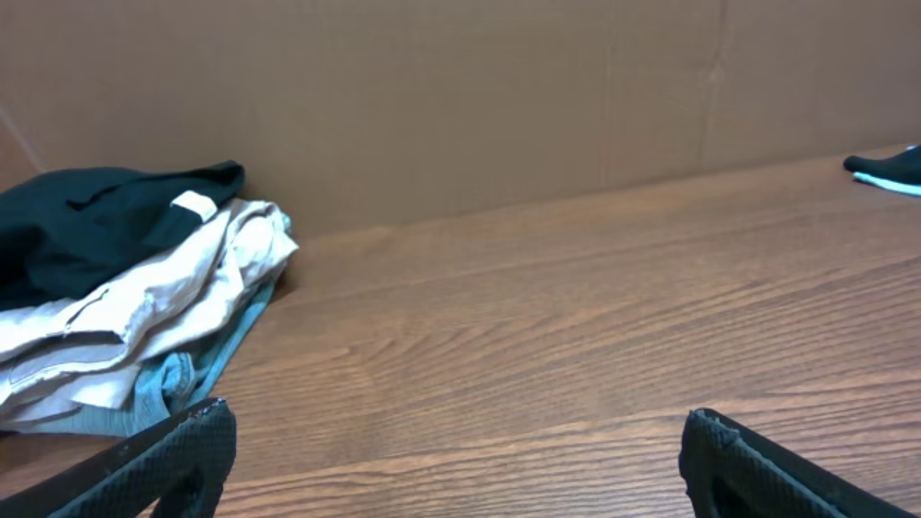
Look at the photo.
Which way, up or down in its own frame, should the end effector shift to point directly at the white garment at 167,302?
down
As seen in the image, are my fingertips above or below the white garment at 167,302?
below
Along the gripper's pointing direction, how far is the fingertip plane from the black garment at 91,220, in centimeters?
25.3
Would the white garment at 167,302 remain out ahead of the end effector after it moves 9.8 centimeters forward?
yes
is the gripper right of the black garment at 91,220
yes
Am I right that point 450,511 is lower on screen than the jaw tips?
yes
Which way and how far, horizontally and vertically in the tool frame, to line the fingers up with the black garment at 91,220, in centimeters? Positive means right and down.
(-27.8, 5.4)
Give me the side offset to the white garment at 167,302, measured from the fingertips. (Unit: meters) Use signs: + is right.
-0.223
